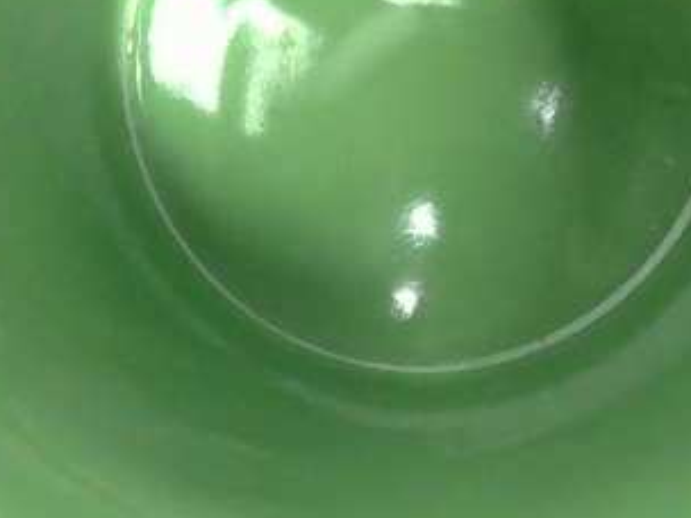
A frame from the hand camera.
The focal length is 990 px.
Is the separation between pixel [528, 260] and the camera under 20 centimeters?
yes
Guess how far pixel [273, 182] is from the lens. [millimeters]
146 millimeters
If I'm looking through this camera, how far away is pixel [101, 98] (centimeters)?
13.7 centimeters
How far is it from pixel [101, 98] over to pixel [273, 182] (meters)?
0.026 meters
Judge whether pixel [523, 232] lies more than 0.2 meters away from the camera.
no
